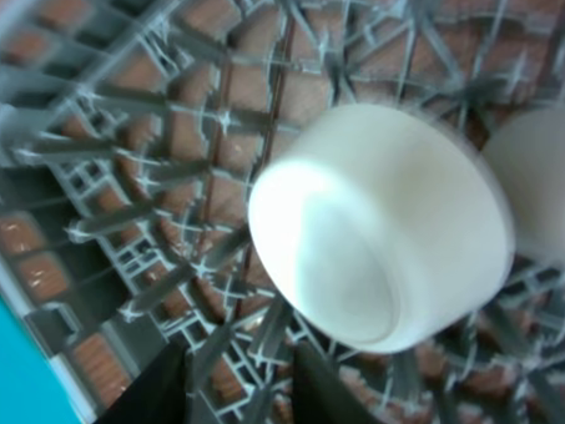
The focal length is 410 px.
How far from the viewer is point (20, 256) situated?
230 millimetres

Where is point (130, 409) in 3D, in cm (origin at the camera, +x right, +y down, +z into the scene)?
(-2.3, 3.1, 6.0)

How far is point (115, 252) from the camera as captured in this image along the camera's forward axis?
296mm

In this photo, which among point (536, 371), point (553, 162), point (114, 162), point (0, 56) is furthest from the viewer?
point (114, 162)

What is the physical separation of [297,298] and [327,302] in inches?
0.58

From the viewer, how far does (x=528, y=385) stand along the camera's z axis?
0.262 metres

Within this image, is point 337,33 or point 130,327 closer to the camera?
point 337,33

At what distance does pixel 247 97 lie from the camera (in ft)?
0.874

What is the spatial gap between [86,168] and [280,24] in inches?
6.76

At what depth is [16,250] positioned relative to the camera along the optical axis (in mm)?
231

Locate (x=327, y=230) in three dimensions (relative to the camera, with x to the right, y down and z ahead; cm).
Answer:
(1.9, 0.8, 17.9)

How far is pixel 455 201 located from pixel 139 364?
0.219 m

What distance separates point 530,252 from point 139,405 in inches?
7.55

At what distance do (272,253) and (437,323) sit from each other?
0.251ft

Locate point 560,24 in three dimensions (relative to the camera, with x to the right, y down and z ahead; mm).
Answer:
(145, -98, 229)

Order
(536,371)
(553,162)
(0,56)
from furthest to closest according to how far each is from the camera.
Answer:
(536,371), (0,56), (553,162)

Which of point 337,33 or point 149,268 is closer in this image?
point 337,33

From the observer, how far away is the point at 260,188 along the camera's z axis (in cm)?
19.1

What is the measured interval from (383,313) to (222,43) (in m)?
0.187

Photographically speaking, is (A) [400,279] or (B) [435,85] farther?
(B) [435,85]

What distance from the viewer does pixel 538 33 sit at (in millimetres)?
230

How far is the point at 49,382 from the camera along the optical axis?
0.350m

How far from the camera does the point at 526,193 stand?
177 millimetres
